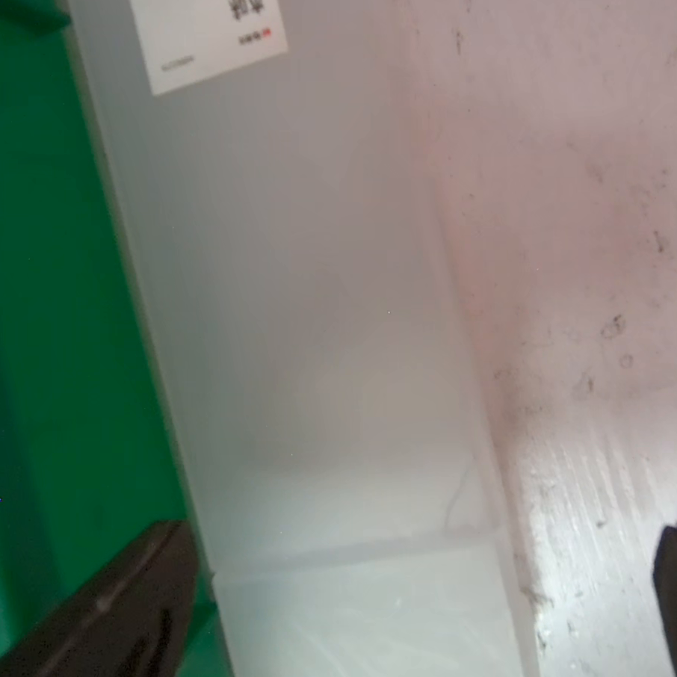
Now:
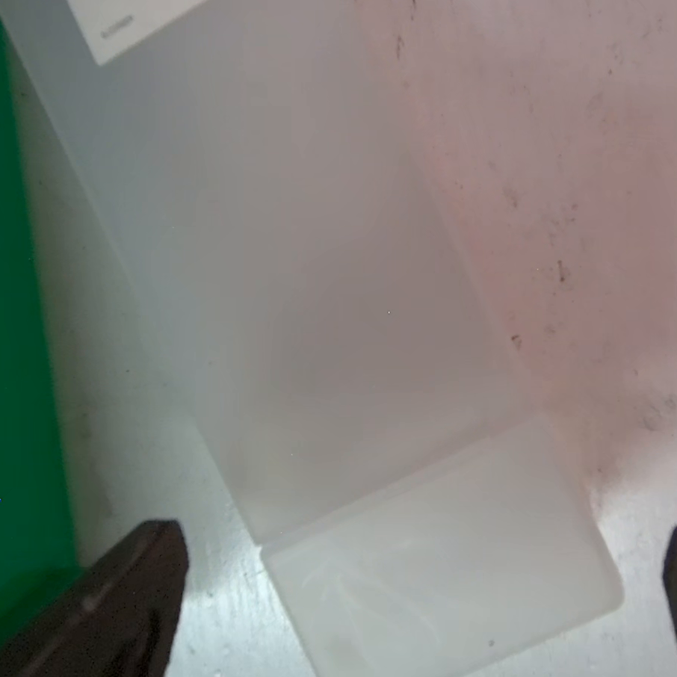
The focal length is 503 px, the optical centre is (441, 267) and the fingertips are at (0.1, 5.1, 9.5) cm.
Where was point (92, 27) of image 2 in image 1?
[155, 59]
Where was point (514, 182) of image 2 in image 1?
[596, 157]
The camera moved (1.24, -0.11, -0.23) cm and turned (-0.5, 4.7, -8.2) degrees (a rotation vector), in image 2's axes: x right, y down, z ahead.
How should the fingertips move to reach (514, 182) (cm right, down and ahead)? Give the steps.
Match in image 1: (596, 157)
Lens distortion: small
Corrected for the turn = (596, 157) rotated by (0.5, -4.7, 8.2) degrees = (566, 175)
Disparity in x = 566 - 514 = 52 px
Pixels from centre = 566 - 441 = 125 px
Depth = (focal length * move right - pixels from centre * move ahead) / disparity = (503 * 1.24 - 125 * (-0.23)) / 52 = (623.72 - (-28.75)) / 52 = 652.47 / 52 = 12.5 cm
Right of the camera = (x - centre x) * depth / focal length = (514 - 441) * 12.5 / 503 = 1.8 cm
Down from the camera = (y - centre y) * depth / focal length = (182 - 267) * 12.5 / 503 = -2.1 cm
From the fingertips = (right, down, depth) - fingertips = (1.8, -2.1, 12.5) - (0.1, 5.1, 9.5) = (1.7, -7.2, 3.0) cm
Between the fingers? no
